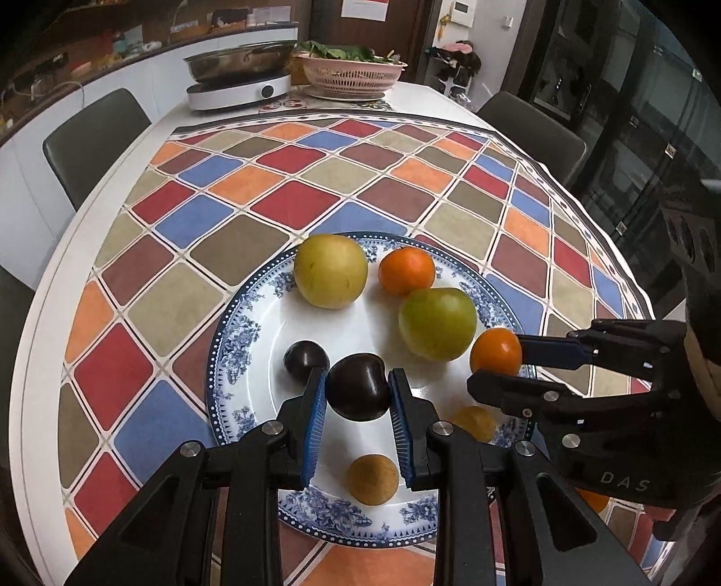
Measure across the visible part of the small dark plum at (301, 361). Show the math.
True size ≈ 2.4 cm
Endpoints: (287, 371), (323, 348)
Size in pixels = √((323 - 287)² + (371 - 348)²) = 43 px
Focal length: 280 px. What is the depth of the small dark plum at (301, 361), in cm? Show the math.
Depth = focal length · true size / size in pixels = 280 · 2.4 / 43 = 15.6 cm
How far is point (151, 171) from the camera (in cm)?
28.5
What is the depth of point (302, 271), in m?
0.160
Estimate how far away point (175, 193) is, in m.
0.255
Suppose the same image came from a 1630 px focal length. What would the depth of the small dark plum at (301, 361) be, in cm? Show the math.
Depth = focal length · true size / size in pixels = 1630 · 2.4 / 43 = 91.0 cm
